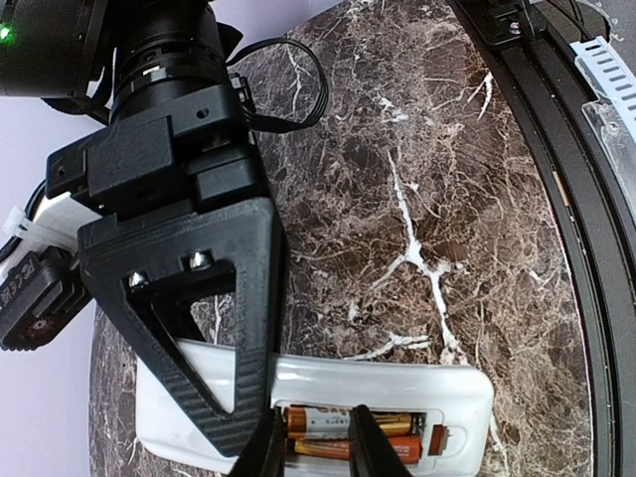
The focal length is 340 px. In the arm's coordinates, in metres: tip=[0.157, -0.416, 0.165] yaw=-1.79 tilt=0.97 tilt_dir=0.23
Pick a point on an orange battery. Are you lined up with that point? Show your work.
Orange battery: at (407, 446)
Going straight down, the gripper lands at: (328, 418)
Gap right in the image: about 0.020 m
Gap up in the image: about -0.012 m
Image right, in the arm's axes = (cos(yaw), sin(yaw)) = (cos(-1.79), sin(-1.79)) = (-0.217, -0.976)
Image up, in the arm's axes = (-sin(yaw), cos(yaw)) = (0.976, -0.217)
Move = gap right * image right + gap up * image up = 0.020 * (-0.217, -0.976) + (-0.012) * (0.976, -0.217) = (-0.016, -0.017) m
New position = tip + move = (0.157, -0.416) + (-0.016, -0.017) = (0.141, -0.433) m
Distance to move = sqrt((-0.016)^2 + (-0.017)^2) = 0.023 m
Lined up (within 0.02 m)? 0.023 >= 0.02, so no
